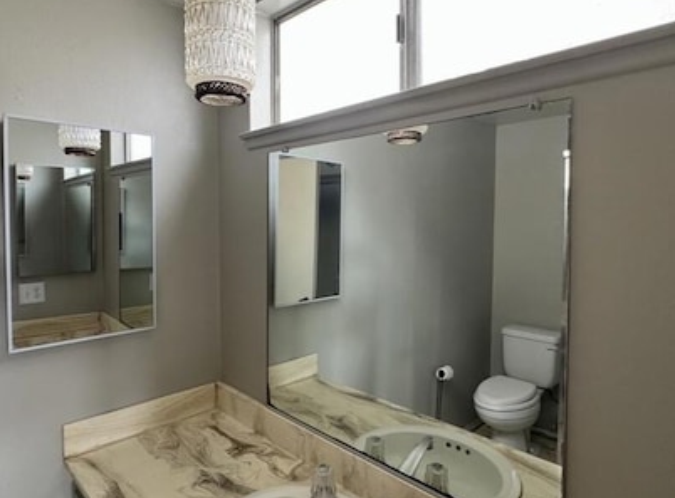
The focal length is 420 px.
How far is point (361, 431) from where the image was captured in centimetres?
121

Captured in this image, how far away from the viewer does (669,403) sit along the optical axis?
27.1 inches

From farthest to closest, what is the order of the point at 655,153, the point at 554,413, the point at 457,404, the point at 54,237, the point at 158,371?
the point at 158,371 > the point at 54,237 > the point at 457,404 > the point at 554,413 > the point at 655,153

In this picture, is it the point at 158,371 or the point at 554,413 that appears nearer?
the point at 554,413

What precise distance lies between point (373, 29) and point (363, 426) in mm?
1174

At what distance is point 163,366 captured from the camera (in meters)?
1.55

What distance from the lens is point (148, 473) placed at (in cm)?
127

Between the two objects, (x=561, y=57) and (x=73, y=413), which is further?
(x=73, y=413)

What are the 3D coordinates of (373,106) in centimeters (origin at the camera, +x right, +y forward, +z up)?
(9, 109, 38)

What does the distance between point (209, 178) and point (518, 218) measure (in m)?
1.17

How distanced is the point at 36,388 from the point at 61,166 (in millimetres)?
677

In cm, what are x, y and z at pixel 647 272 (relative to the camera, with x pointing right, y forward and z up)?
(51, 70, -4)

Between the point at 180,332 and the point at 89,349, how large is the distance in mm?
300

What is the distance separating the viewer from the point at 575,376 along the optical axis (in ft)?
2.58

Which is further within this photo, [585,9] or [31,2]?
[31,2]

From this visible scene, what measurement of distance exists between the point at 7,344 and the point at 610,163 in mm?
1558

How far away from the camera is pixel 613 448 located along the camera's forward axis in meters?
0.75

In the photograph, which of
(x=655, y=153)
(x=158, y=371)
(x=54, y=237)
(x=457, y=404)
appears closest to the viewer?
(x=655, y=153)

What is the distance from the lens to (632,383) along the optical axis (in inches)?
28.5

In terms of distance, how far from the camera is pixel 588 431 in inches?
30.6

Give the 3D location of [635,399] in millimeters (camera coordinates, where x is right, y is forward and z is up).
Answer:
(498, 721, -250)

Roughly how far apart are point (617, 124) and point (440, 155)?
1.24 ft

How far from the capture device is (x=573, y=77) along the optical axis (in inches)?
29.5
